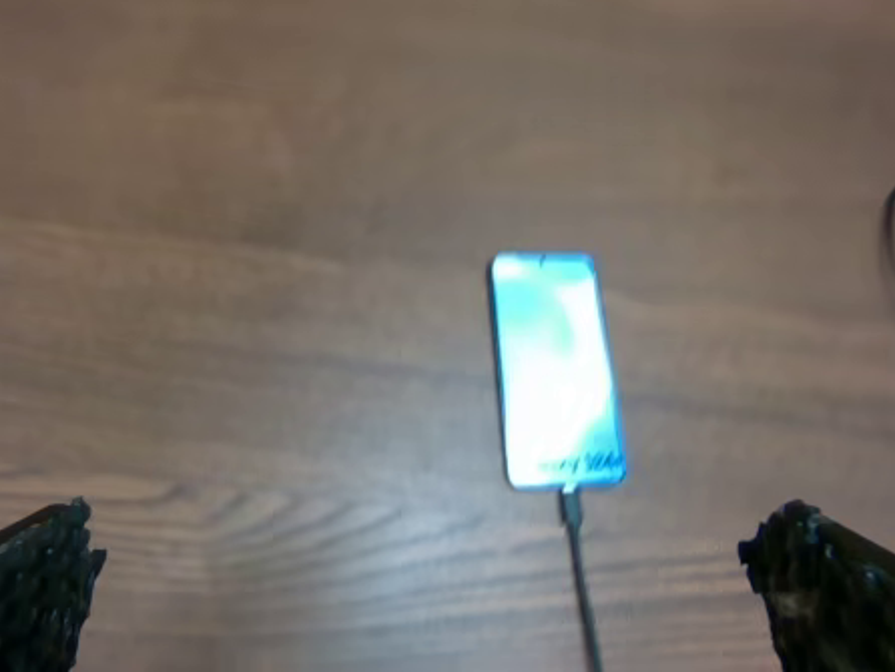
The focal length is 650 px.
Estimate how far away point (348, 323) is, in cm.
43.6
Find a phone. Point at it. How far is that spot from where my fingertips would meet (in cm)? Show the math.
Where the fingertips would meet: pixel (396, 543), depth ≈ 9.5 cm
Phone: pixel (558, 410), depth ≈ 42.0 cm
Forward = object depth - fingertip depth = 42.0 - 9.5 = 32.5 cm
Right of the fingertips ≈ 10.1 cm
Down from the fingertips ≈ 2.9 cm
Distance = sqrt(forward^2 + right^2 + down^2) = sqrt(32.5^2 + 10.1^2 + 2.9^2) = 34.2 cm
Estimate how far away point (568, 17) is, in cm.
56.4
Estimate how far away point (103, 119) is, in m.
0.48
